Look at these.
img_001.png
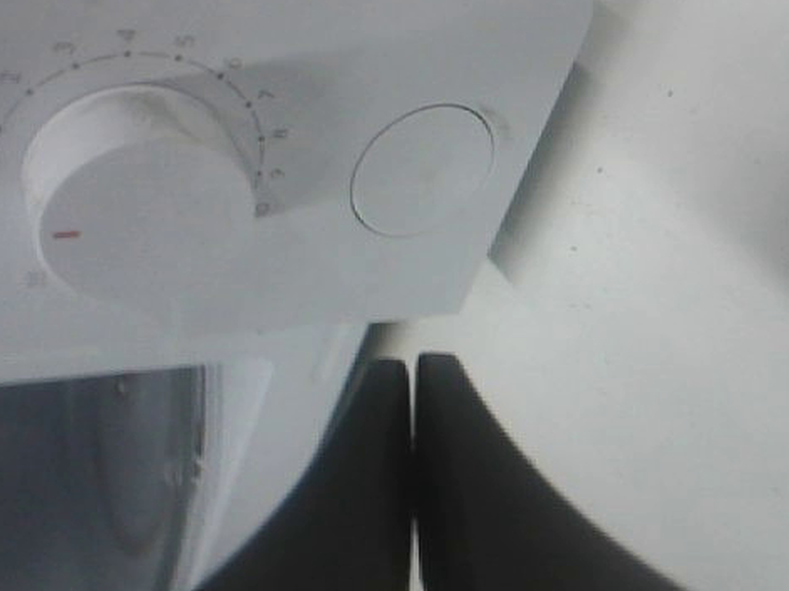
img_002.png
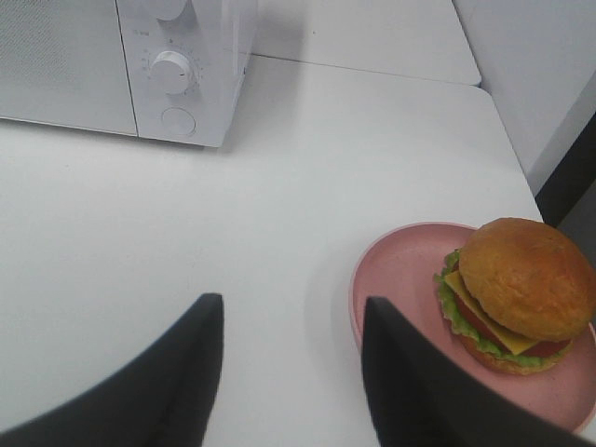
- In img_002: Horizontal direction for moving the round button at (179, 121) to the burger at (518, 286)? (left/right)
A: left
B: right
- B
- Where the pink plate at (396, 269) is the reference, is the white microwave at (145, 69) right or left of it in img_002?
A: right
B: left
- B
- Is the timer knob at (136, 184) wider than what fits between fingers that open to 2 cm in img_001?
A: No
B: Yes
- B
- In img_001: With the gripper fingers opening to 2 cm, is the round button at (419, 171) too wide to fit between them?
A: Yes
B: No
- A
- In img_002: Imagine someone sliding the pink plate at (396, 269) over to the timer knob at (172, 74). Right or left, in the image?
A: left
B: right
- A
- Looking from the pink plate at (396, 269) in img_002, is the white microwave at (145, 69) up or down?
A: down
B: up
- B
